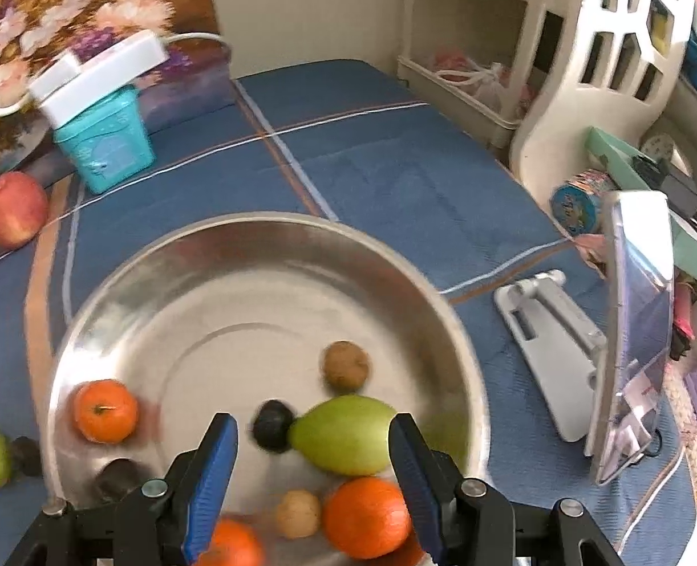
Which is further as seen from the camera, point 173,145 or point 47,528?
point 173,145

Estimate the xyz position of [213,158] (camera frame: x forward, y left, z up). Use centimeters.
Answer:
(29.0, 12.0, 11.8)

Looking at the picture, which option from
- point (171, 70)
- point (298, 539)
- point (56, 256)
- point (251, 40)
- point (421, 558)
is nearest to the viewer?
point (421, 558)

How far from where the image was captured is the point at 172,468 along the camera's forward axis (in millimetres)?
74

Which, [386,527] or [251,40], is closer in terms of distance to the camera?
[386,527]

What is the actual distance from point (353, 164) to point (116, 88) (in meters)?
0.222

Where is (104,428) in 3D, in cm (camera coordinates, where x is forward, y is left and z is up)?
(13.8, 12.7, -7.3)

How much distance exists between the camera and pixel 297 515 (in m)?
0.127

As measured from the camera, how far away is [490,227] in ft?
0.850

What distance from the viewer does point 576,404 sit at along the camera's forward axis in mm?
181

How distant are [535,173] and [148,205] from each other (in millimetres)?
363

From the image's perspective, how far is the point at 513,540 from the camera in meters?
0.050

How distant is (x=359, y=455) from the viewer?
139mm

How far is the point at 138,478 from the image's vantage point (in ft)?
0.446

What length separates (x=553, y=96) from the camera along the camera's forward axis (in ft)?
0.771

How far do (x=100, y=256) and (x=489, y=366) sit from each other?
0.287 m

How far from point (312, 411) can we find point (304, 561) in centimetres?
8.0

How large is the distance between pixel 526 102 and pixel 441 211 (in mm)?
223

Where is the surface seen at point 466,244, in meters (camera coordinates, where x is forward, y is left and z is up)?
(0.247, -0.087, 0.030)

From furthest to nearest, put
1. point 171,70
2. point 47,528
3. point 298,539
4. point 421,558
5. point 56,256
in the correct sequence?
point 171,70, point 56,256, point 298,539, point 421,558, point 47,528

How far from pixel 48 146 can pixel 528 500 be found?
528 mm

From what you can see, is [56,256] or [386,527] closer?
[386,527]

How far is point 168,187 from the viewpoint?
0.266 m
